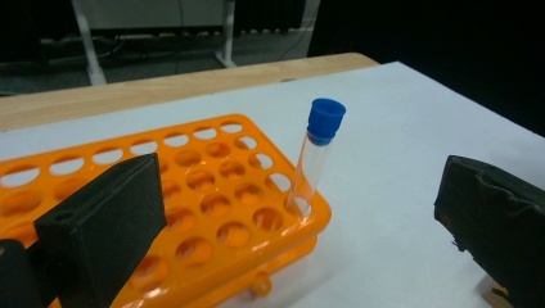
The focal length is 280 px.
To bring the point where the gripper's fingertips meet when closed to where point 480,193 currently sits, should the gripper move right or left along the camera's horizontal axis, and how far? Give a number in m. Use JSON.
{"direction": "right", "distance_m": 0.043}

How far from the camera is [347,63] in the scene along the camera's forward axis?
21.87 inches

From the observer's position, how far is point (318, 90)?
0.403 metres

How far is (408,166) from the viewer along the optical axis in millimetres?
304

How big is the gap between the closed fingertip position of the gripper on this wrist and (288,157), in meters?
0.170

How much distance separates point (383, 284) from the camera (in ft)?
0.644

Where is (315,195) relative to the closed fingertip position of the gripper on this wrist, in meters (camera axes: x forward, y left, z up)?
(0.070, -0.018, -0.020)

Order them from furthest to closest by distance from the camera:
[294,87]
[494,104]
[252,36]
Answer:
1. [252,36]
2. [494,104]
3. [294,87]

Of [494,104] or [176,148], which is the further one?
[494,104]

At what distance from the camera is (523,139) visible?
0.393m

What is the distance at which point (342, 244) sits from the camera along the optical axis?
0.706 feet

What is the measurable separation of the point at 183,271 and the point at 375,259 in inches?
5.70

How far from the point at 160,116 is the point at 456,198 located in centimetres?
28.4

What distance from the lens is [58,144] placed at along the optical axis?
242mm

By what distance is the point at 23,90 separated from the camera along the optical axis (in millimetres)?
1317

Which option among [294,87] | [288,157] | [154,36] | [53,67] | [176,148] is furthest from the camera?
[154,36]

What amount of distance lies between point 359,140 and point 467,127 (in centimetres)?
18.8

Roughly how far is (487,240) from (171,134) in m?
0.191

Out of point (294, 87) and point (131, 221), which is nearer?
point (131, 221)

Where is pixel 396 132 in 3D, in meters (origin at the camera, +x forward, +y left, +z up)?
(0.352, -0.156, 0.027)

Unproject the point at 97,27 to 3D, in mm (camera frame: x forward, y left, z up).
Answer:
(1362, 865, 626)

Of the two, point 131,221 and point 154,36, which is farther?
point 154,36

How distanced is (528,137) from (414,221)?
0.302 meters

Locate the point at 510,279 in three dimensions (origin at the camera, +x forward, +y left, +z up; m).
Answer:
(0.063, -0.054, -0.028)

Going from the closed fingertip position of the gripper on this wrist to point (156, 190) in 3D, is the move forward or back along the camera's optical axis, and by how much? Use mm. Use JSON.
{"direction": "back", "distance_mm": 31}

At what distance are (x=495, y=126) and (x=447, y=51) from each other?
0.591 meters

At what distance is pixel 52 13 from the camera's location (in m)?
1.580
